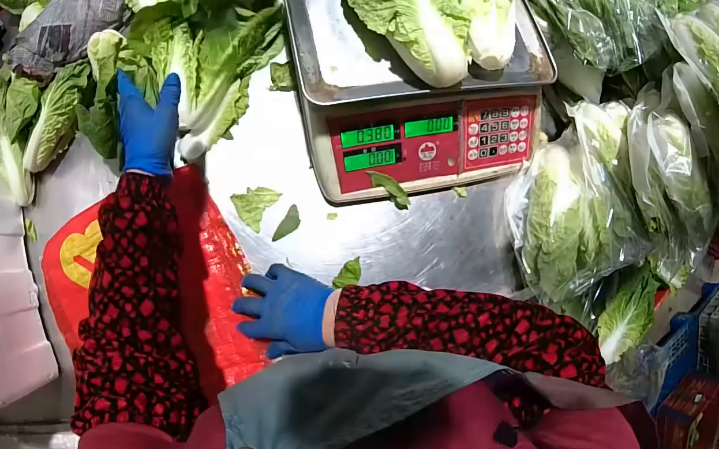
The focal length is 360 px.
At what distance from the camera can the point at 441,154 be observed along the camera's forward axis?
0.446 m

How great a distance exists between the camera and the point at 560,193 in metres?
0.433

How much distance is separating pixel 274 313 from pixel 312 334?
2.11 inches

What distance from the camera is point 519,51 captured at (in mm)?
397

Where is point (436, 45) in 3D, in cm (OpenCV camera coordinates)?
(8.1, -18.0, 32.2)

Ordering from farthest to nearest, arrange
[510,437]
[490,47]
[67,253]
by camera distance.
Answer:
[67,253]
[490,47]
[510,437]

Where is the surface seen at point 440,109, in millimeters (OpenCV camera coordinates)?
(99, -138, 405)

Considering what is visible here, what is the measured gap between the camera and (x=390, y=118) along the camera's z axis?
1.312 feet

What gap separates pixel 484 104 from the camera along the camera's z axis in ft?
1.362

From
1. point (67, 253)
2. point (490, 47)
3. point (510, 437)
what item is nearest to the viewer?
point (510, 437)

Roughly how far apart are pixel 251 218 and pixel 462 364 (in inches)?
12.87

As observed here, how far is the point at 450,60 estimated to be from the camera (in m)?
0.325

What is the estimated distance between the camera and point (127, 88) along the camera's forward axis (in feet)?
1.013

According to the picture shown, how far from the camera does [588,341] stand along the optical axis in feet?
0.810

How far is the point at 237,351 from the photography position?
17.33 inches

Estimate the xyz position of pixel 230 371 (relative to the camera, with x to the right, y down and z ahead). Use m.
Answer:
(-0.173, 0.202, 0.433)

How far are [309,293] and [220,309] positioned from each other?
14.5 centimetres

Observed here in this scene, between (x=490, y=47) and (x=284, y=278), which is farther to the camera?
(x=284, y=278)

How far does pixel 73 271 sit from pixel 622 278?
111.7 cm

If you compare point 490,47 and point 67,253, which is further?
point 67,253

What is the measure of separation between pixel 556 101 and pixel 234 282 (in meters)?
0.574

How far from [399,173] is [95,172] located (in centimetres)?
45.5
